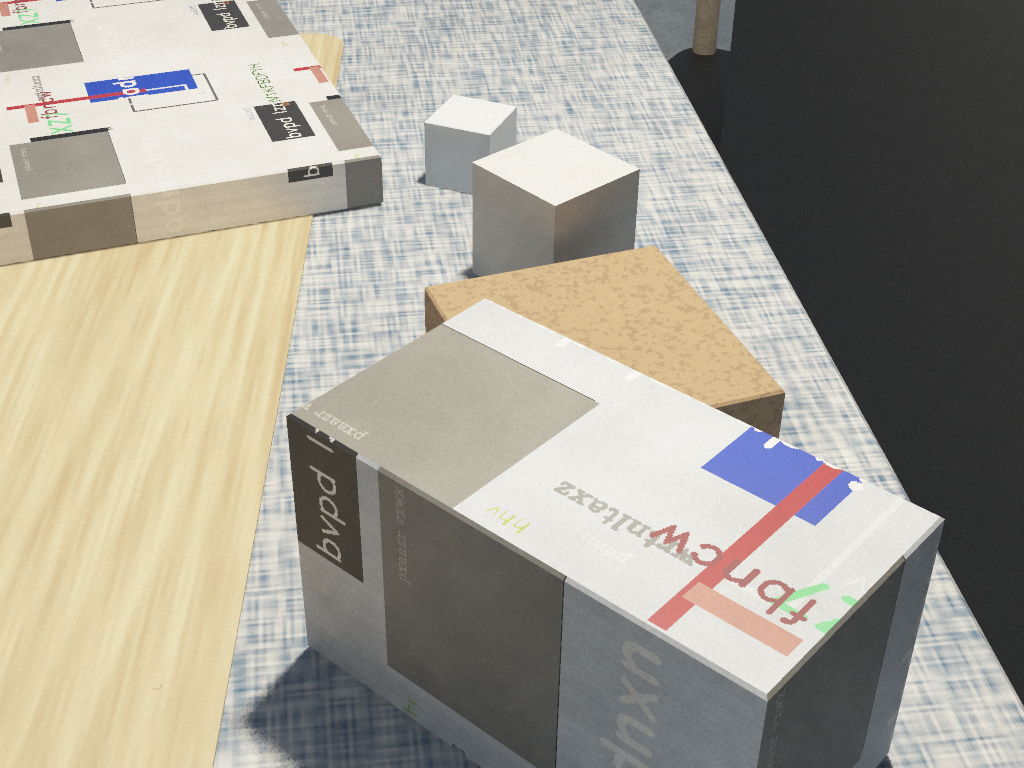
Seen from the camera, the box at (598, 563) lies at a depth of 29 cm.
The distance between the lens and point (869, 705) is 32 cm.
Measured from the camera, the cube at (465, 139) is 56 cm away.
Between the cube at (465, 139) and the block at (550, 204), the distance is 9 cm.
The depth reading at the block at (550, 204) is 48 cm.
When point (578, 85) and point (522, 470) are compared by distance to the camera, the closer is point (522, 470).
